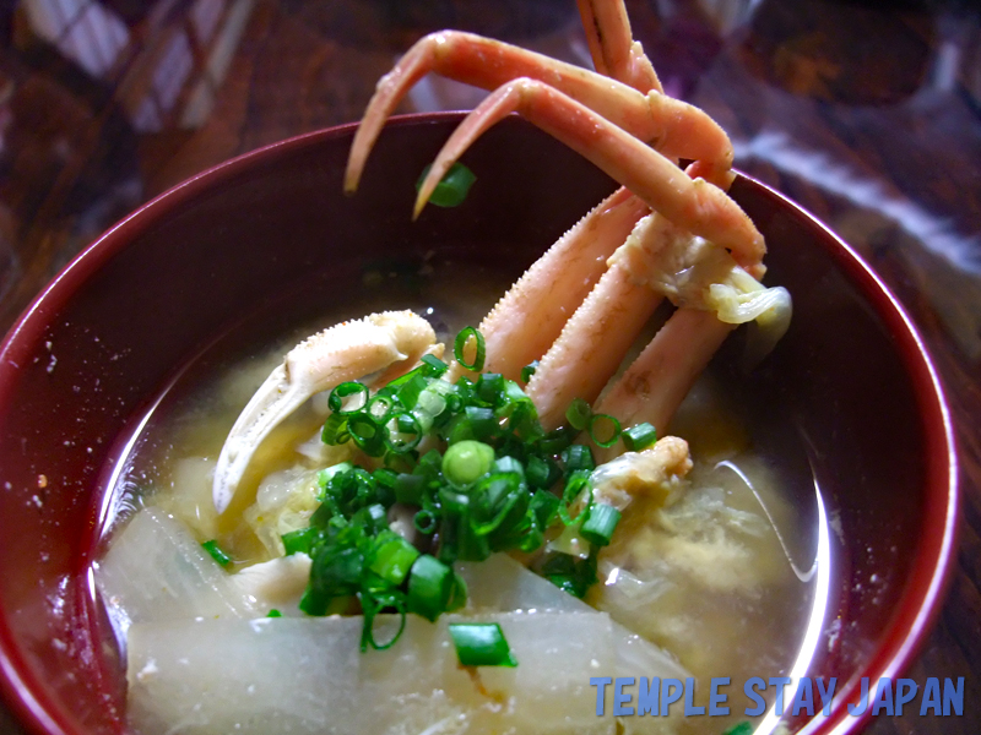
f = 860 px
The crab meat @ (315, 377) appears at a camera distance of 130 mm.
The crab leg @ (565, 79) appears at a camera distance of 110 mm.
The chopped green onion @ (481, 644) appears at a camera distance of 102 mm.
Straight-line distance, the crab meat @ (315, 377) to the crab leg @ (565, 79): 57 mm.
